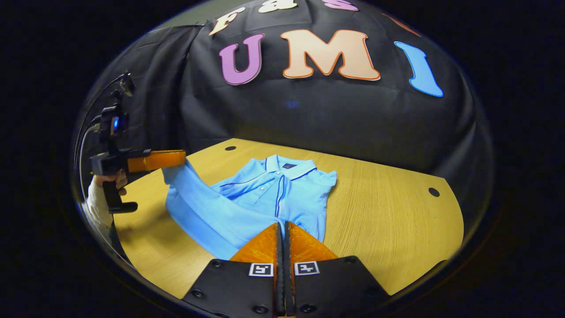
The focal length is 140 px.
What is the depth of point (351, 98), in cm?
40.3
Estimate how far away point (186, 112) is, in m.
0.714
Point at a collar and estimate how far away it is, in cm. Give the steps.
Pixel: (305, 167)
Edges: (265, 164), (310, 171)
Size in pixels = √((310 - 265)² + (171 - 164)²) = 46 px
Actual size ≈ 14.5 cm
Depth = focal length · actual size / size in pixels = 140 · 14.5 / 46 = 44.1 cm
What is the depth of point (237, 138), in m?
0.723
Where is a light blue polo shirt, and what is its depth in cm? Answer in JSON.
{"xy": [275, 191], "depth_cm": 32.2}
